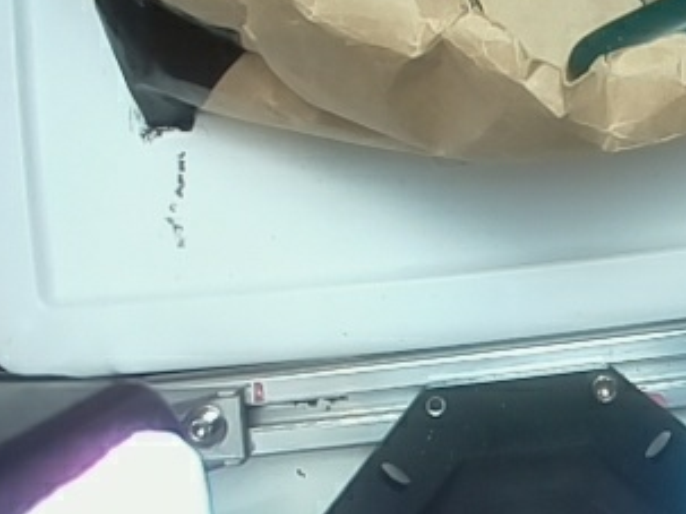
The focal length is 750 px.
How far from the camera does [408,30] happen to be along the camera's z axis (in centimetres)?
17.3

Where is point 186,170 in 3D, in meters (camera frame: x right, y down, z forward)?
(-0.059, -0.032, 0.287)

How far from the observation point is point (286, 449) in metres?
0.289

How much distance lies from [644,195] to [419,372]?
106 mm

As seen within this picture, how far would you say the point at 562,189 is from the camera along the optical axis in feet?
0.882

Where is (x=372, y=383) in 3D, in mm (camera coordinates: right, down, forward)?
(11, 47, 283)

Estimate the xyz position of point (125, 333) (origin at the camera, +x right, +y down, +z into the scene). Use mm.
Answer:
(-81, 29, 294)

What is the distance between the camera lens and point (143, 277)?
292 millimetres

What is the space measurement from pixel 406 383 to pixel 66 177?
15.0 centimetres

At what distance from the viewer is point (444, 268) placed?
0.908 ft

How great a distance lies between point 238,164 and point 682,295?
17.2 cm

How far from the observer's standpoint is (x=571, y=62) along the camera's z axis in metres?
0.264

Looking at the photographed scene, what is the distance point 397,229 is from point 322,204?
0.096 ft

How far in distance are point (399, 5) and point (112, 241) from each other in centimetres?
16.5

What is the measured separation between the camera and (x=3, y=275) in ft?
0.984

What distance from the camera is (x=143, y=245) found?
292 millimetres

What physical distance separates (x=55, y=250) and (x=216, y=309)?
66mm

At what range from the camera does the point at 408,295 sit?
27.9 cm
